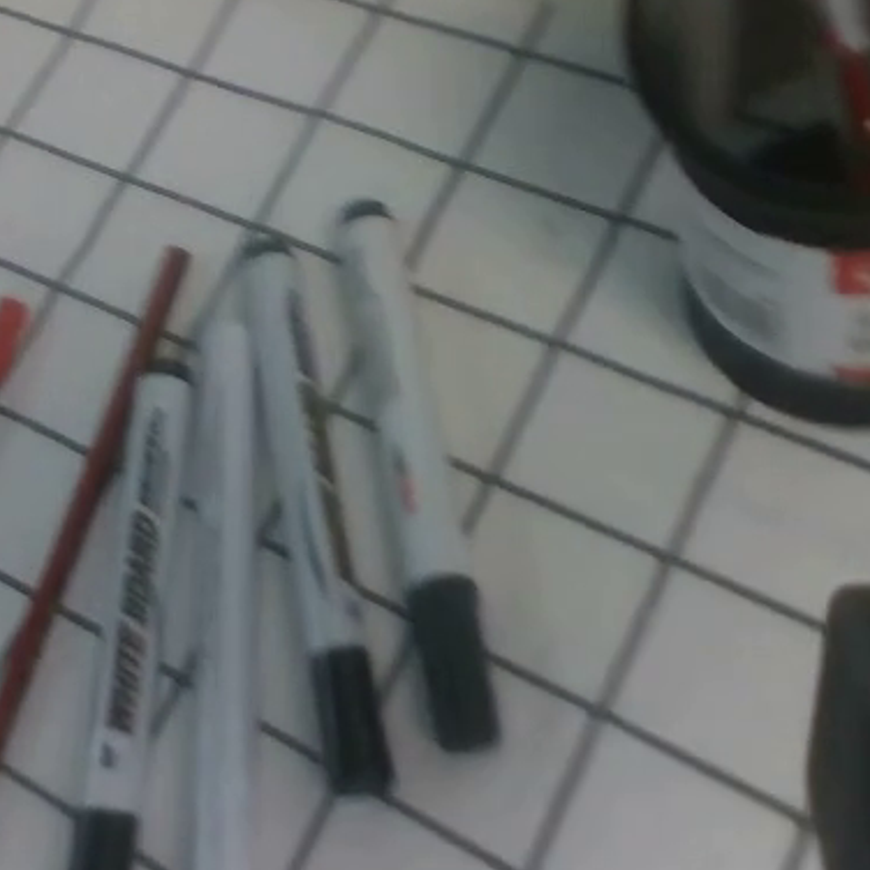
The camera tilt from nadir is 26 deg.
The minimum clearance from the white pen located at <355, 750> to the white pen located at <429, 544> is 0.01 metres.
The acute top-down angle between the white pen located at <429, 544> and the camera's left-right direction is 79 deg.
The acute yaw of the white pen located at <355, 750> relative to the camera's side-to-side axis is 78 deg.
